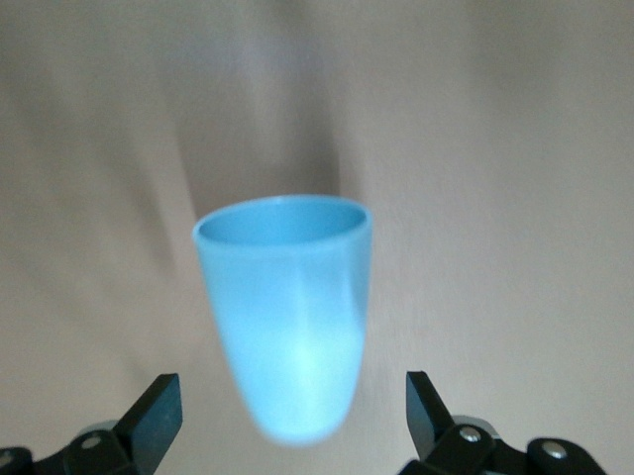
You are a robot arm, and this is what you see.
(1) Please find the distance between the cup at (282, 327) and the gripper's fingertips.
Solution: 3.4 cm
